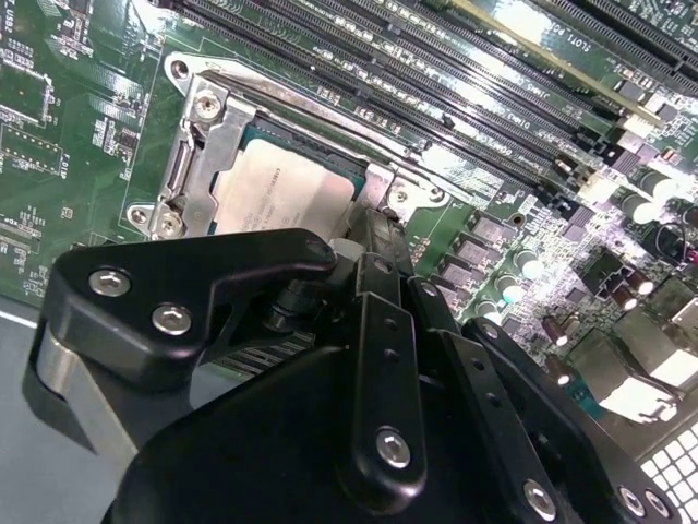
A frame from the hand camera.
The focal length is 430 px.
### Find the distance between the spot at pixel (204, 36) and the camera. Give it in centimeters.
It's about 13.2 cm away.

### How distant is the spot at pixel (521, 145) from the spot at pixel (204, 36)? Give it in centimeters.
roughly 10.8 cm

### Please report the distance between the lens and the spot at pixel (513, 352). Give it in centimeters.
Estimated at 11.4 cm.

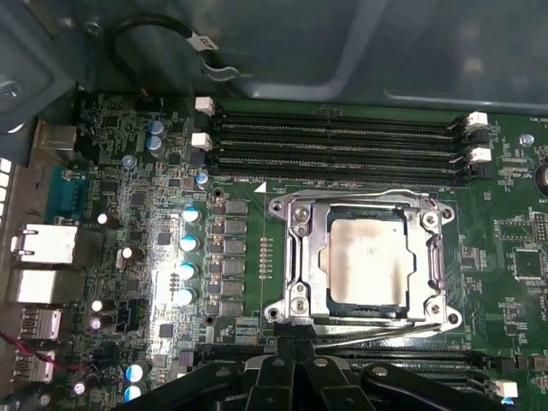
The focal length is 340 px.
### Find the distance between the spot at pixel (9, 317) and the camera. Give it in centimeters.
It's about 14.6 cm away.

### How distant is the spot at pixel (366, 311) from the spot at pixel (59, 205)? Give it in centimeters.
roughly 16.8 cm

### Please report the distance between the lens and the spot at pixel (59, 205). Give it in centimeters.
Estimated at 17.3 cm.

